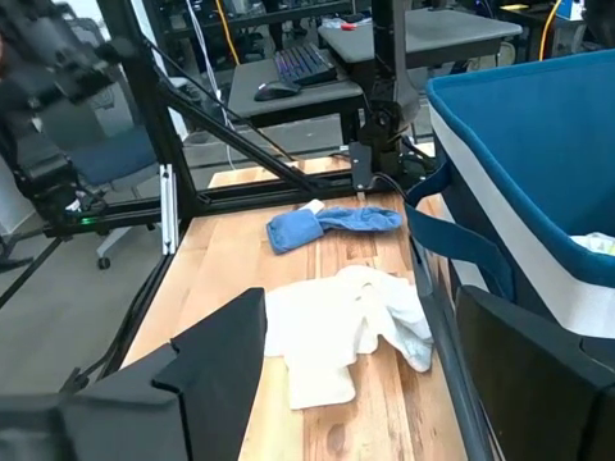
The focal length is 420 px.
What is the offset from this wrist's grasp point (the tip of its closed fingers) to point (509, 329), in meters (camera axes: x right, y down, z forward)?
(0.023, 0.000, -0.031)

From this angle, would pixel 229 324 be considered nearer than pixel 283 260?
Yes

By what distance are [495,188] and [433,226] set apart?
55 mm

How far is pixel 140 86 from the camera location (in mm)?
679

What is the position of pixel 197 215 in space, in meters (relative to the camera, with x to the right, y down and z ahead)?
(-0.211, -0.029, 0.816)

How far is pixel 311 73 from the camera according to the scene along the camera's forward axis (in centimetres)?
127.3

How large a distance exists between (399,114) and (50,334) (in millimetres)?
2278

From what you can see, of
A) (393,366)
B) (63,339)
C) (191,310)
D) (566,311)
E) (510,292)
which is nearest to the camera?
(566,311)

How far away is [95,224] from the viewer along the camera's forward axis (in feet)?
2.794

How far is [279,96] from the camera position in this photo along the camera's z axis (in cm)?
122.9

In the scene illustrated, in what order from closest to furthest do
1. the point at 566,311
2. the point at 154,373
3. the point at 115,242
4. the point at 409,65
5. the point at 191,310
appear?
the point at 154,373, the point at 566,311, the point at 191,310, the point at 409,65, the point at 115,242

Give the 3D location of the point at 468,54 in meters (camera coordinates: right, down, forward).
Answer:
(0.453, -0.495, 1.141)

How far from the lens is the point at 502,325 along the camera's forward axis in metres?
0.080

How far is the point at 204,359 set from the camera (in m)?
0.067

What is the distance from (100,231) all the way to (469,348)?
35.06 inches

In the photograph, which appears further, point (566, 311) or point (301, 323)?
point (301, 323)

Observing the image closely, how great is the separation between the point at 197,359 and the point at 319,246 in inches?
22.99

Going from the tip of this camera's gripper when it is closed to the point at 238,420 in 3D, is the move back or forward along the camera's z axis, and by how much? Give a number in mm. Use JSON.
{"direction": "back", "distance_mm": 25}

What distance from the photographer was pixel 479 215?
24.4 cm

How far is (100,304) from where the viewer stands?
236.7 centimetres

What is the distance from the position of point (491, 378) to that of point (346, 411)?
0.339 m

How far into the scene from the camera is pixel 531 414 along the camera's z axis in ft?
0.236

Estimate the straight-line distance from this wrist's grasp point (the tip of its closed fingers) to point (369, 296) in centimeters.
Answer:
36.2

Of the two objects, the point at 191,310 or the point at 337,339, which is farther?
the point at 191,310

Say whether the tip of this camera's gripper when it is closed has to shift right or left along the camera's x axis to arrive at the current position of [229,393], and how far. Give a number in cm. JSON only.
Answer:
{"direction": "left", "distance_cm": 3.0}

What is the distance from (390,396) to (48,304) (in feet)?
8.563

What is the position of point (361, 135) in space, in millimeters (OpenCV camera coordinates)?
(92, -159, 691)
